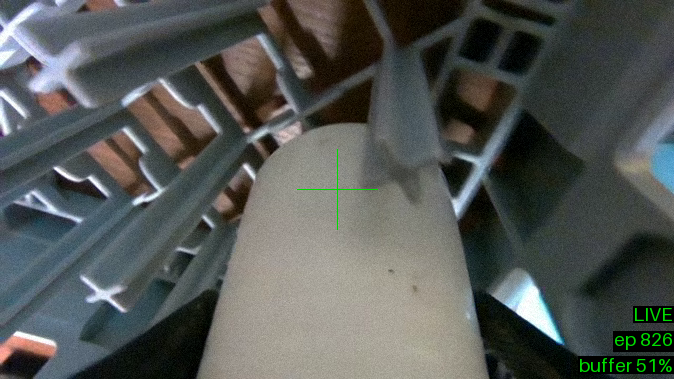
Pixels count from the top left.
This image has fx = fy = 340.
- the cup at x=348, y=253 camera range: 3 inches.
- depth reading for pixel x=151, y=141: 6 inches.
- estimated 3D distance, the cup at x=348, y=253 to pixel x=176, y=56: 2 inches.
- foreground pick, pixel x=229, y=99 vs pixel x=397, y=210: Pixel x=397, y=210.
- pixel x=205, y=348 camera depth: 3 inches.
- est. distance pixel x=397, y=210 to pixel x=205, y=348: 2 inches.
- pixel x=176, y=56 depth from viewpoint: 3 inches.
